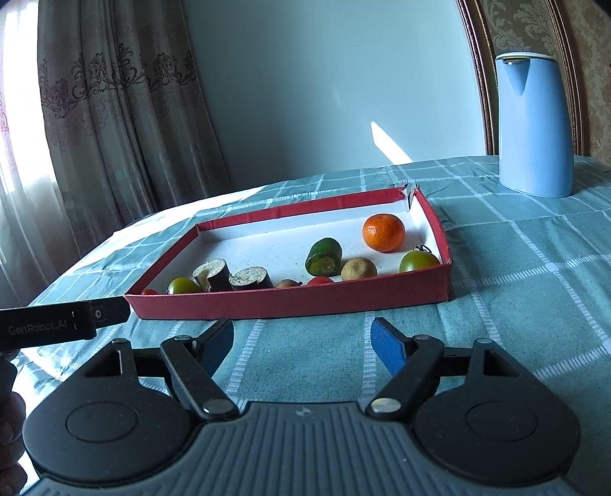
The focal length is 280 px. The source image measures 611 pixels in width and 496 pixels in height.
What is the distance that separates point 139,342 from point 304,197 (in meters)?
0.367

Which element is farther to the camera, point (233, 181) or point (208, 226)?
point (233, 181)

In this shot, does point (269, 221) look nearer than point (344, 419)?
No

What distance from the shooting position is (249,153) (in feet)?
4.164

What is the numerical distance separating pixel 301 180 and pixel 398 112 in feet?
1.860

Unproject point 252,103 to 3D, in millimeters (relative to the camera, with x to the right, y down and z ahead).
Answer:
(-223, -677, 1134)

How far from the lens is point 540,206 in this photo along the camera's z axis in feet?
0.942

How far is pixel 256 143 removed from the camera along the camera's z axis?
4.027 feet

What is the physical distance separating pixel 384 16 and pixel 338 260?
3.376 ft

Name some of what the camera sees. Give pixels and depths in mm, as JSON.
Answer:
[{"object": "round orange mandarin", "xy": [383, 232], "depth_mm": 266}]

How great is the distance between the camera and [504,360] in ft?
0.221

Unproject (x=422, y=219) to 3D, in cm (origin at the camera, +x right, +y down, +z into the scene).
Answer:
(13.2, -4.0, 29.6)

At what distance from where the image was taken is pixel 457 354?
0.270 ft

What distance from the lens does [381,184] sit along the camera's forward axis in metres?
0.484

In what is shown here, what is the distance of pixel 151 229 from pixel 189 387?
628mm

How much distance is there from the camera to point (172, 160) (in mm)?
1100

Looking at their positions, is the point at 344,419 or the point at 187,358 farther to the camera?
the point at 187,358

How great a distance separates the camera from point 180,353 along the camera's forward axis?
0.262ft
